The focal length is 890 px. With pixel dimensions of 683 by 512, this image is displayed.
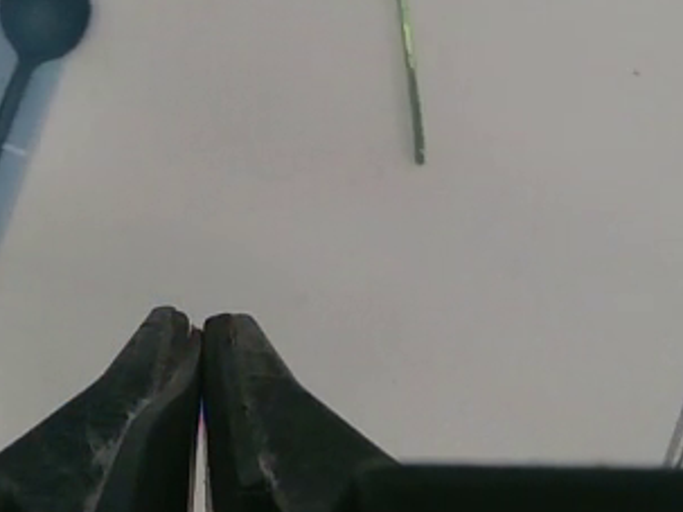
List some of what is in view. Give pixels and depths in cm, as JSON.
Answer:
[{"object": "iridescent fork", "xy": [409, 34], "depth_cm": 46.3}, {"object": "blue spoon", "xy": [7, 109], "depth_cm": 37.8}]

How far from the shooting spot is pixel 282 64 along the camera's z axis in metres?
0.436

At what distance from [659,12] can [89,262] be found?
1.159 feet

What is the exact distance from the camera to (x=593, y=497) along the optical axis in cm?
3.6

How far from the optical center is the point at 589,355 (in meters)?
0.540

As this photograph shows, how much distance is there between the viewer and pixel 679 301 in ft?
1.849

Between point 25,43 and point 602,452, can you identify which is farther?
point 602,452

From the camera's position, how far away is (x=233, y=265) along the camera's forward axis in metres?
0.439

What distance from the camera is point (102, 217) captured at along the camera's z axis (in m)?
0.408

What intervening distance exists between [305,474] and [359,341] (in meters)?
0.396

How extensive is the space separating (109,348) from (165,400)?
13.07 inches

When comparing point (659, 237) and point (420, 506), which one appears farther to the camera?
point (659, 237)

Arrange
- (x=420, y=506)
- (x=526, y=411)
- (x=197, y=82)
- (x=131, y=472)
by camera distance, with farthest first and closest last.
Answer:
(x=526, y=411) → (x=197, y=82) → (x=131, y=472) → (x=420, y=506)

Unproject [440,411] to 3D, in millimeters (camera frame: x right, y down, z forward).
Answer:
(52, 85, 502)

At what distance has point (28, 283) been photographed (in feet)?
1.302

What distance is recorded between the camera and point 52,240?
1.310 ft

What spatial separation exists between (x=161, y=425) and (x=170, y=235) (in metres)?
0.339

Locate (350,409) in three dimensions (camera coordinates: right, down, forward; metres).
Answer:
(0.003, 0.081, 0.478)
